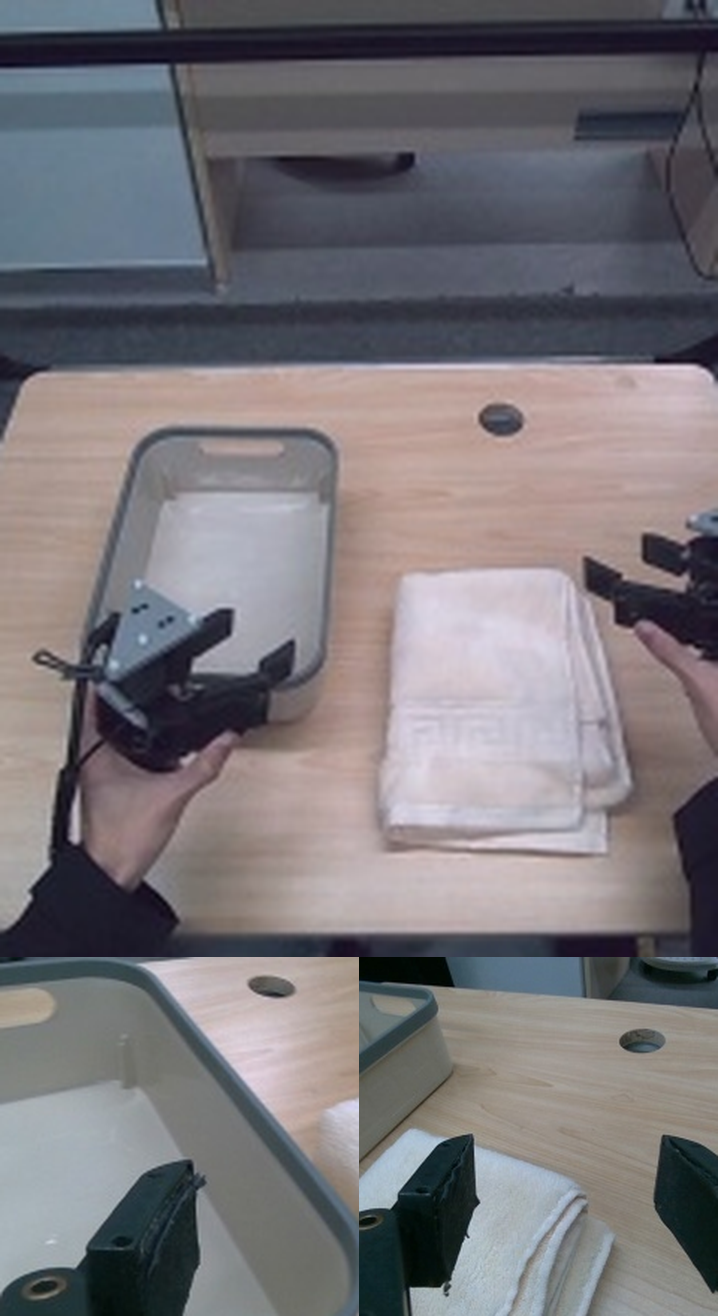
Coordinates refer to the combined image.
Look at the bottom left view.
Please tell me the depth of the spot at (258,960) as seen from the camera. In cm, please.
54.1 centimeters
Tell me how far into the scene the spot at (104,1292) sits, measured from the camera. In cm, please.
7.2 centimeters
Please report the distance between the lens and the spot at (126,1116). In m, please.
0.334 meters
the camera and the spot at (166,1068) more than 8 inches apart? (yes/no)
yes
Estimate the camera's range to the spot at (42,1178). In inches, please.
11.6 inches
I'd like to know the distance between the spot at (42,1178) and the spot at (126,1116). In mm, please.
70 millimeters
